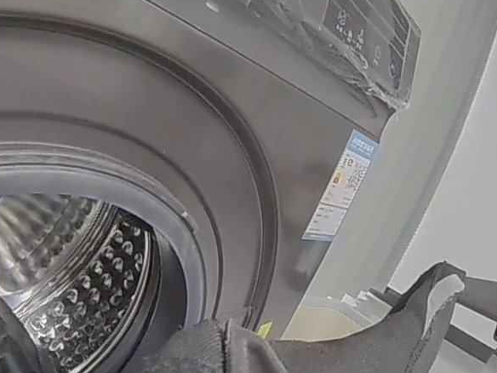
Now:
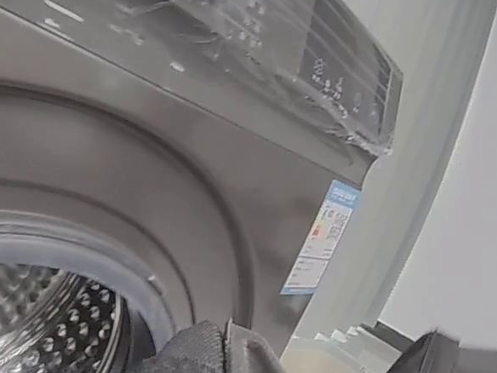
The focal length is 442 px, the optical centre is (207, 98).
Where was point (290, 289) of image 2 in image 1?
[311, 234]
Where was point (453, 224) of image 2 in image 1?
[464, 191]
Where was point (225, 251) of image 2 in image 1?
[252, 193]
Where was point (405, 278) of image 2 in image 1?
[415, 244]
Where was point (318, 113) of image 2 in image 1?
[341, 62]
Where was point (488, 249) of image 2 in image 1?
out of view
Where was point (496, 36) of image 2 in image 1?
out of view
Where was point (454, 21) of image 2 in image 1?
out of view
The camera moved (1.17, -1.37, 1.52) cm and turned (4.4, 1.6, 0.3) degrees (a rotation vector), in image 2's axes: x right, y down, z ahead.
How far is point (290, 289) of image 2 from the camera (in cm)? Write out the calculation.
Match in image 1: (311, 234)
Lens distortion: too large to triangulate
Estimated depth ≈ 37.1 cm
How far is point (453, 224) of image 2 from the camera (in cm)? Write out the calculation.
Match in image 1: (464, 191)
Lens distortion: too large to triangulate
Estimated depth ≈ 219.7 cm
